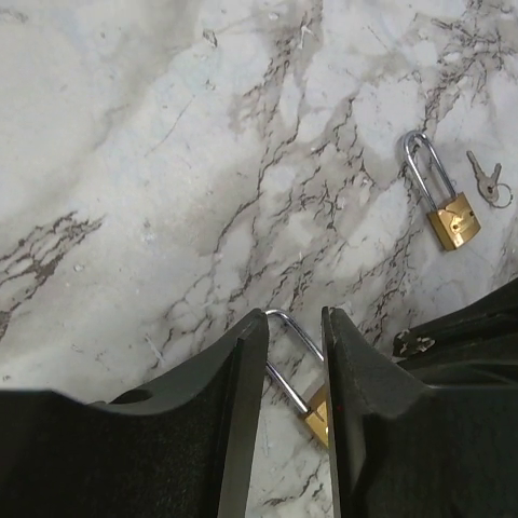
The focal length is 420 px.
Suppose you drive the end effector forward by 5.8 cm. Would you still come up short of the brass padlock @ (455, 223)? yes
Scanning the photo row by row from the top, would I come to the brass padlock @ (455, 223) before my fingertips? yes
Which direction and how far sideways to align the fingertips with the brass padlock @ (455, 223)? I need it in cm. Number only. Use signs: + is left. -9.1
